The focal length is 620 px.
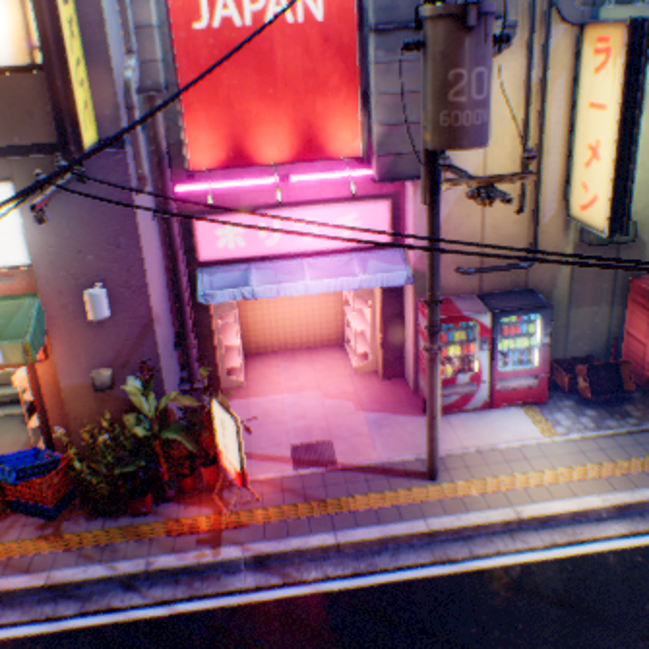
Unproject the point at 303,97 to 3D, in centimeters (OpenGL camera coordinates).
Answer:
(-36, 380, -1000)

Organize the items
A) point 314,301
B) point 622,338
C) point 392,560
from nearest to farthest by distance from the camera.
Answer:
1. point 392,560
2. point 622,338
3. point 314,301

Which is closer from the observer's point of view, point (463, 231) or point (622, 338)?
point (463, 231)

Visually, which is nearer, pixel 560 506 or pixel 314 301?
pixel 560 506

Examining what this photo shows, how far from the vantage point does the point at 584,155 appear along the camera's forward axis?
34.7ft

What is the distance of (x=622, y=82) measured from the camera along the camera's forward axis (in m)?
9.23

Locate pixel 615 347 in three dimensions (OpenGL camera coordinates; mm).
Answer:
(5913, -419, -12910)

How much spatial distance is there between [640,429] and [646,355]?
1.64 metres

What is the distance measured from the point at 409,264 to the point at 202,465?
529 cm

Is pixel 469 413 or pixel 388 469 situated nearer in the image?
pixel 388 469

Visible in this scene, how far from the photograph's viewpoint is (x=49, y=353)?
9883 mm

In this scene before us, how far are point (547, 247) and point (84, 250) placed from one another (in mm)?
8434

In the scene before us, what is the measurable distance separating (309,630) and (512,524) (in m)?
3.45

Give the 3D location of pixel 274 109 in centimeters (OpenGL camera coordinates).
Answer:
(-85, 360, -1001)

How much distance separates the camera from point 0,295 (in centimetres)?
938

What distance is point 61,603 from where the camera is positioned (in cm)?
893

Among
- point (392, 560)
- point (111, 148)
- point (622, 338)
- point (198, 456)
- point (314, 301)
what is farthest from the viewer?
point (314, 301)

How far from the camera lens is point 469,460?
10966 mm

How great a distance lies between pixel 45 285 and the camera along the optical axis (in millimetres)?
9127

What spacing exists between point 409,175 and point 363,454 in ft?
16.3

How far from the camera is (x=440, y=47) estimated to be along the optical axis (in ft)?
21.9

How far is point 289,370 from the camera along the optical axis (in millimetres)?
14072

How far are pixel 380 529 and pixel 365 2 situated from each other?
8588 millimetres
